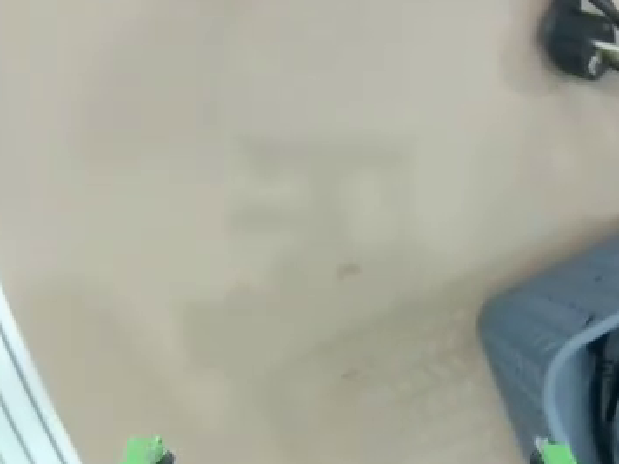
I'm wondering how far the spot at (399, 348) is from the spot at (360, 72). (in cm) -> It comes to 15.4 cm.
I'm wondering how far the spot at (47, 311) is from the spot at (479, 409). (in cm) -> It comes to 25.7 cm.
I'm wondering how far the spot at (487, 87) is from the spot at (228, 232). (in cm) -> It comes to 16.3 cm.
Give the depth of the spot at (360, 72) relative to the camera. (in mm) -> Somewhere near 334 mm.
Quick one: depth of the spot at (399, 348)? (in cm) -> Approximately 34.6 cm.
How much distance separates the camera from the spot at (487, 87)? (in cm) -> Around 33.6 cm.
